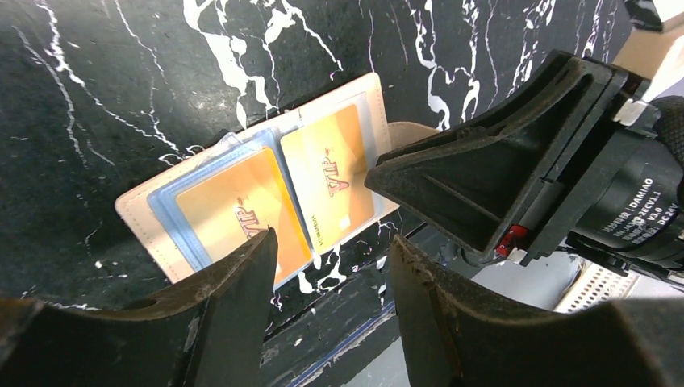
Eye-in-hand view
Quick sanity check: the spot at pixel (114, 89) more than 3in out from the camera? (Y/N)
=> Y
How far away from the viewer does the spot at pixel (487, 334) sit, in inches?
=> 2.1in
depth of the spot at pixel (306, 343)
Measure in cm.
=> 28.5cm
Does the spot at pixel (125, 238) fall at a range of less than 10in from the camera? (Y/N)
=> Y
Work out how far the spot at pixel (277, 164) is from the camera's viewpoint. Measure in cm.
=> 19.0cm
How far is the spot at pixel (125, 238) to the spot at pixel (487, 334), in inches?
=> 6.7in
